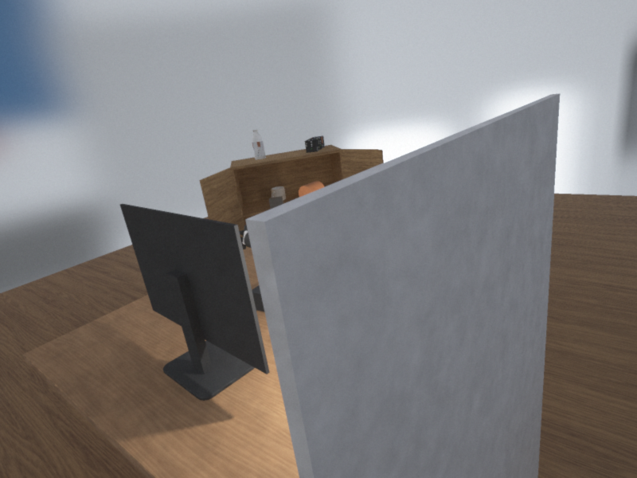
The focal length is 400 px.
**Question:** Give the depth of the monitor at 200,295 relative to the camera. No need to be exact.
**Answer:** 93 centimetres.

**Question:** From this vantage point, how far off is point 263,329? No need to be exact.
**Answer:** 119 centimetres.

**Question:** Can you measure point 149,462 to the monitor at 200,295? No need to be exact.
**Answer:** 34 centimetres.

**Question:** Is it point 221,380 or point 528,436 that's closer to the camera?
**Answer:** Point 221,380.

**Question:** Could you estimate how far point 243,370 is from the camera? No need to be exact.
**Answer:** 100 centimetres.

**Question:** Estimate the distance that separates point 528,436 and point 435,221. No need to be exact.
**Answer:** 103 centimetres.

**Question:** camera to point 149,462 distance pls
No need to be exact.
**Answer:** 78 centimetres.

